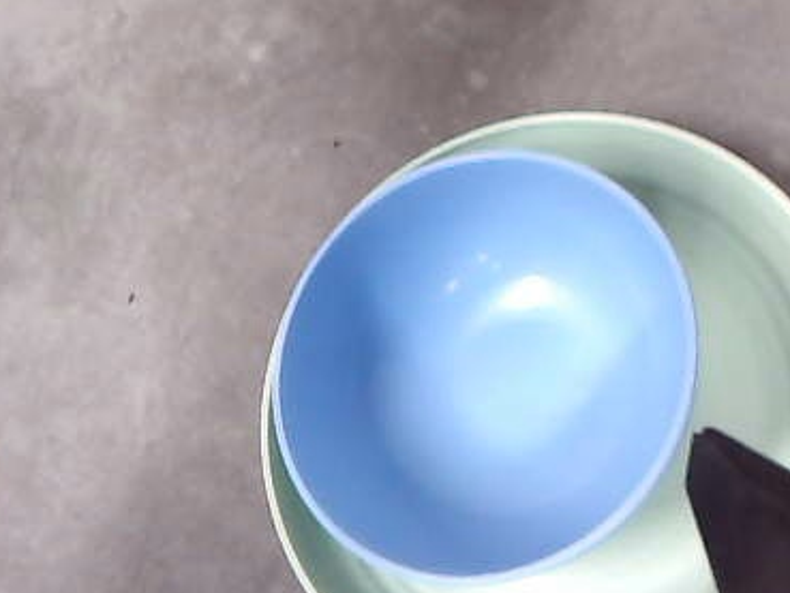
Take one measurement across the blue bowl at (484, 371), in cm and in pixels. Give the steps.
Actual size ≈ 12.9 cm
Edge pixels: (484, 155), (484, 579)
Size in pixels = 579 - 155 = 424 px
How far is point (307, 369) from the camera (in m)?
0.324
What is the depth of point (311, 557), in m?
0.328
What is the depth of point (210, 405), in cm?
40.2
